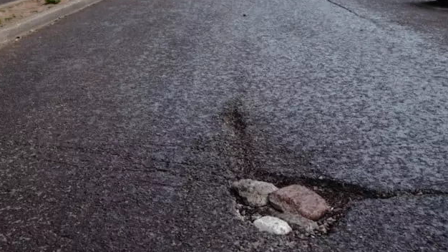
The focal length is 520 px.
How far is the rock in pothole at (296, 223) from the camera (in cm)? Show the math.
Edges: (278, 214), (317, 228)
True span ≈ 20.9 cm
Span in pixels = sqrt((317 - 278)^2 + (228 - 214)^2) = 41 px
Distance from the camera = focal length * true span / span in pixels = 520 * 20.9 / 41 = 265.1 cm
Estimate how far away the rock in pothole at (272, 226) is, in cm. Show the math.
Edges: (253, 221), (291, 230)
True span ≈ 19.5 cm
Span in pixels = sqrt((291 - 253)^2 + (230 - 221)^2) = 39 px
Distance from the camera = focal length * true span / span in pixels = 520 * 19.5 / 39 = 260.0 cm
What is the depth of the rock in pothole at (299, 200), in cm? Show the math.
Edges: (270, 193), (330, 210)
True span ≈ 33.0 cm
Span in pixels = sqrt((330 - 270)^2 + (210 - 193)^2) = 62 px
Distance from the camera = focal length * true span / span in pixels = 520 * 33.0 / 62 = 276.8 cm
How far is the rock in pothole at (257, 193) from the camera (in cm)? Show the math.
Edges: (232, 183), (275, 191)
True span ≈ 24.5 cm
Span in pixels = sqrt((275 - 232)^2 + (191 - 183)^2) = 44 px
Distance from the camera = focal length * true span / span in pixels = 520 * 24.5 / 44 = 289.5 cm
